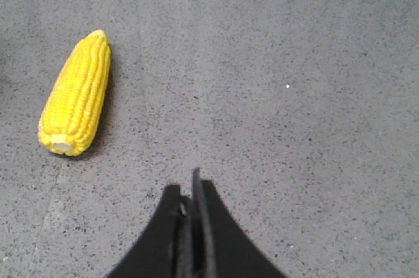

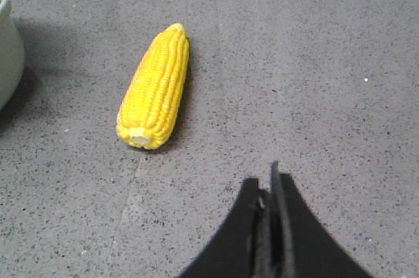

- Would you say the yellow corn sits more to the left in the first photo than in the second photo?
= yes
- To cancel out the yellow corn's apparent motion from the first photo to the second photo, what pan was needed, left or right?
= right
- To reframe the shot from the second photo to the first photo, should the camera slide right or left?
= right
